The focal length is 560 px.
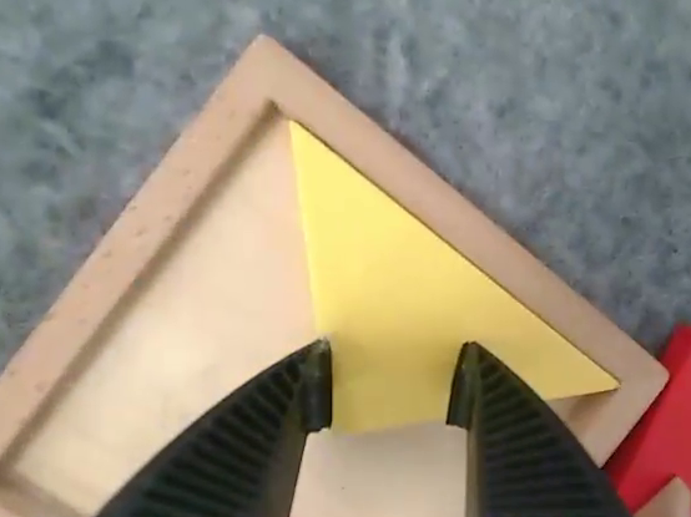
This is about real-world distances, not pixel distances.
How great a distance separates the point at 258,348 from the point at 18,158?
65 mm

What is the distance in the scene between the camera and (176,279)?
127 mm

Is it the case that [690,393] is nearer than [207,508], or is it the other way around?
[207,508]

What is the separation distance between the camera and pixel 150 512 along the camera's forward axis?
0.079 meters

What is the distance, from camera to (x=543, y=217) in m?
0.134

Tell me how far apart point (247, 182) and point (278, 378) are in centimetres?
4.3

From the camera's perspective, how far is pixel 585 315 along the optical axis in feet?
0.426

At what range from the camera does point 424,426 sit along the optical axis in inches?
5.35

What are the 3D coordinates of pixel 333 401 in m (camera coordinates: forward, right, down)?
(0.130, -0.003, 0.033)

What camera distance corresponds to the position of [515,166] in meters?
0.132

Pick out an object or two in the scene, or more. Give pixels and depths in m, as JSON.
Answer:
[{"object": "yellow triangle", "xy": [402, 310], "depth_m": 0.125}]

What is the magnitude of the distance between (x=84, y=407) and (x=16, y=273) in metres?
0.033

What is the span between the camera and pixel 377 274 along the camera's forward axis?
0.412 feet

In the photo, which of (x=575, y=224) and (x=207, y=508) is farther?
(x=575, y=224)

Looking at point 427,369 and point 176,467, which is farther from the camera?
point 427,369

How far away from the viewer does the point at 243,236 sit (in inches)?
4.98

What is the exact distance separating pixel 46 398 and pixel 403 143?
96 mm

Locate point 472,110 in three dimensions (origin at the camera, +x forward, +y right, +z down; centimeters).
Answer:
(12.9, 2.9, -3.4)
